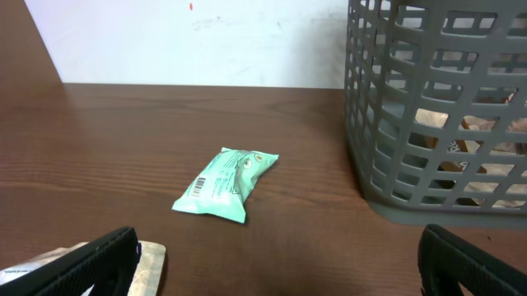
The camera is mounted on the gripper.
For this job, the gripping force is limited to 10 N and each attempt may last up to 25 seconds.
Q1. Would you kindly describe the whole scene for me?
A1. A pale green packet lies on a dark brown wooden surface, with a grey slatted plastic basket holding some items to the right. Part of a cream-coloured item is visible at the lower left, and two black gripper tips reach in from the bottom corners. A white surface is behind the table.

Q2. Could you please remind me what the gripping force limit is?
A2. 10 N

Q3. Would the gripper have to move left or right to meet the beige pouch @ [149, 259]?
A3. left

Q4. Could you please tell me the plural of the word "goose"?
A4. Geese

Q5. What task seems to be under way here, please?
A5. Picking up small packets, possibly into a basket

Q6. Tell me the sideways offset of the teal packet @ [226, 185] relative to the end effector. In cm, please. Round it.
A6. left 4 centimetres

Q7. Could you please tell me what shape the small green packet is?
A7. Roughly rectangular

